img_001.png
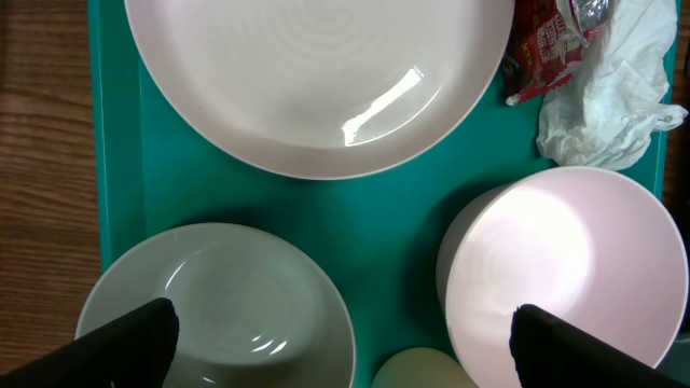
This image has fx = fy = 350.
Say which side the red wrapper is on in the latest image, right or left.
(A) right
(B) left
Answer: (A)
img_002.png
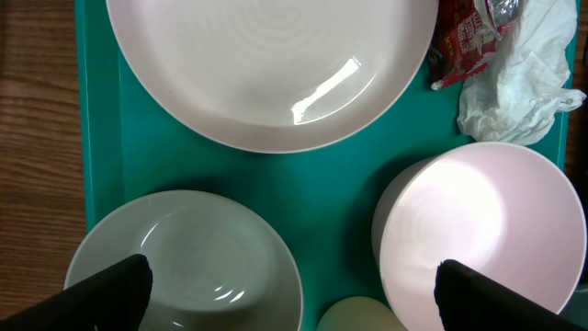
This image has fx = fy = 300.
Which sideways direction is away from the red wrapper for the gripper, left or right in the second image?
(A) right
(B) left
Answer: (B)
